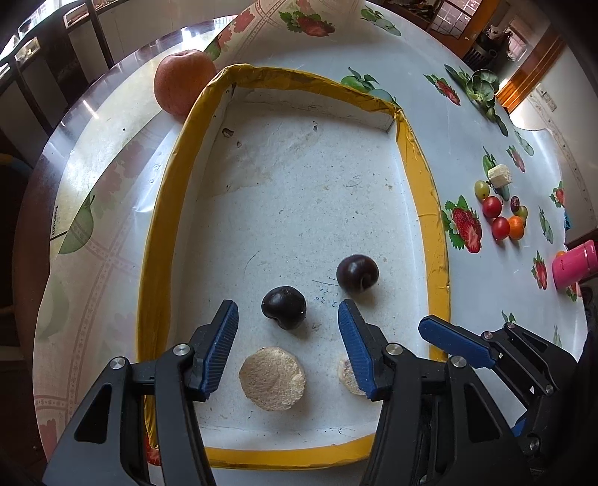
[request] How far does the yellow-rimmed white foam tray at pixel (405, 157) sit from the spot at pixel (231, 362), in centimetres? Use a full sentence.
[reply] The real-world distance between the spot at pixel (231, 362) and the yellow-rimmed white foam tray at pixel (405, 157) is approximately 22.8 cm.
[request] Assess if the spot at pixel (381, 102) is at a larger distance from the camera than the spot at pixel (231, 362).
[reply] Yes.
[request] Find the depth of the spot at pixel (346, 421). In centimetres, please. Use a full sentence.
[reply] The depth of the spot at pixel (346, 421) is 12.6 cm.
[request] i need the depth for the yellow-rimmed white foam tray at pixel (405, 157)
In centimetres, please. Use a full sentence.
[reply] The camera is separated from the yellow-rimmed white foam tray at pixel (405, 157) by 19.1 cm.
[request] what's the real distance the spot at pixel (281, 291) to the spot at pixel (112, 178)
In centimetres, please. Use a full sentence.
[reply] Measured point to point, the spot at pixel (281, 291) and the spot at pixel (112, 178) are 16.7 cm apart.
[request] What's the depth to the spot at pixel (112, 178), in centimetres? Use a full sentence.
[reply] The z-distance from the camera to the spot at pixel (112, 178) is 14.7 cm.
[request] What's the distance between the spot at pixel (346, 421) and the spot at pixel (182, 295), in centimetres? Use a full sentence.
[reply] The spot at pixel (182, 295) lies at a distance from the spot at pixel (346, 421) of about 14.6 cm.
